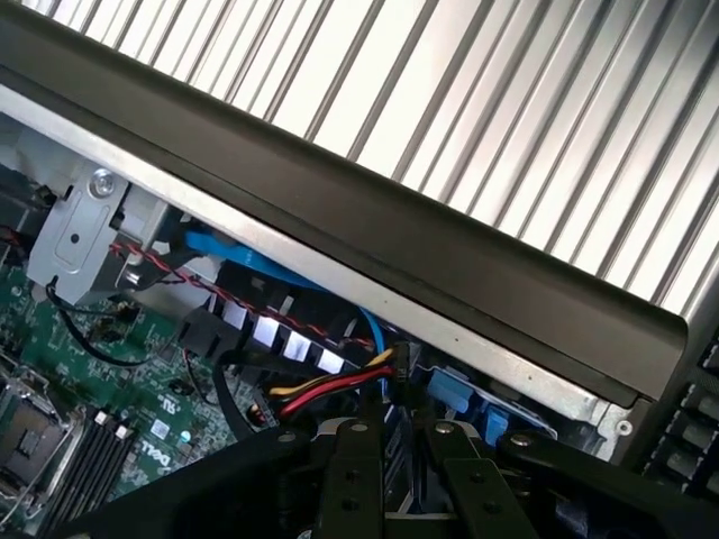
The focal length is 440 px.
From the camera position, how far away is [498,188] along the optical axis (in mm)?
330

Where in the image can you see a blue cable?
[247, 264]

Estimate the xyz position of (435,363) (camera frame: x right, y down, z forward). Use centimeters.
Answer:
(3.0, 3.5, 17.6)

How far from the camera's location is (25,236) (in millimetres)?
348

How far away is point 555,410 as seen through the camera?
5.91 inches

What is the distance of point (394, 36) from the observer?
35.0 centimetres

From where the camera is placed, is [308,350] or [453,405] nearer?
[453,405]

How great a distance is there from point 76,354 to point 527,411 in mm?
351

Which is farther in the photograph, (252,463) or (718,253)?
(718,253)

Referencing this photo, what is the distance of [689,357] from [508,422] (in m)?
0.188

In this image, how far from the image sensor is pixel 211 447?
0.333 meters

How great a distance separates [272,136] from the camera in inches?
6.97

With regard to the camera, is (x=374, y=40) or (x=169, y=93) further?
(x=374, y=40)

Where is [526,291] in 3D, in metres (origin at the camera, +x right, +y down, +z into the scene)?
(0.058, 0.006, 0.154)

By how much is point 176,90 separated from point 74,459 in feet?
1.035

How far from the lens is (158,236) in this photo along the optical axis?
0.194 m

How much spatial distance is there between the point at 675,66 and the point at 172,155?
345 millimetres

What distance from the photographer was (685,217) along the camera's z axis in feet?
1.010
